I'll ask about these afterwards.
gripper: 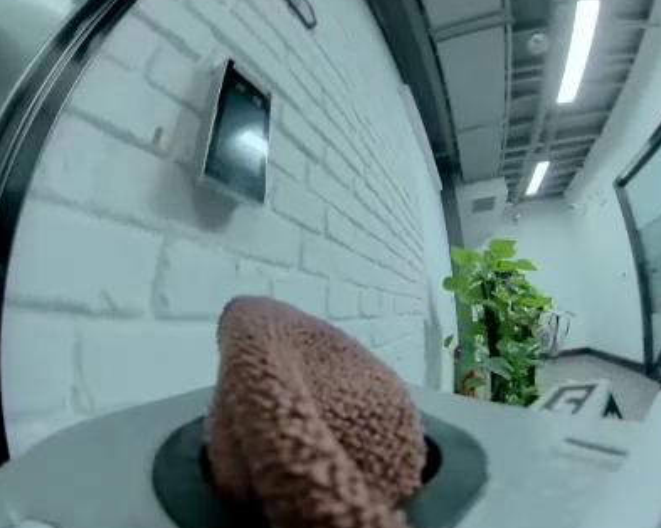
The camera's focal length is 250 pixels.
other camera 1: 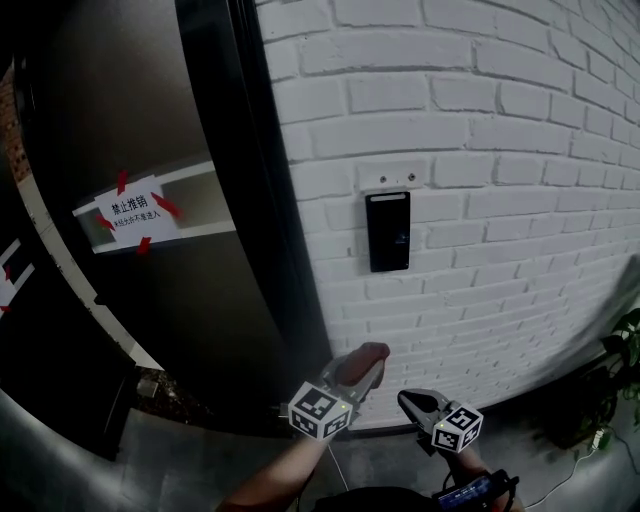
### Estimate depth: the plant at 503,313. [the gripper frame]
Around 48.3 inches

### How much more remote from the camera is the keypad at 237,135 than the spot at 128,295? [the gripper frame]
Around 2.8 inches

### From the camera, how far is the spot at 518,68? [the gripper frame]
Around 75.2 inches

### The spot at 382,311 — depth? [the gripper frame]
Around 24.1 inches

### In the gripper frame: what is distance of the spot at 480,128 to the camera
Around 93.2 inches

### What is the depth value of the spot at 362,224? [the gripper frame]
Around 21.8 inches

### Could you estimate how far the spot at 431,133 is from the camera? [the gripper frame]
Around 115.2 inches

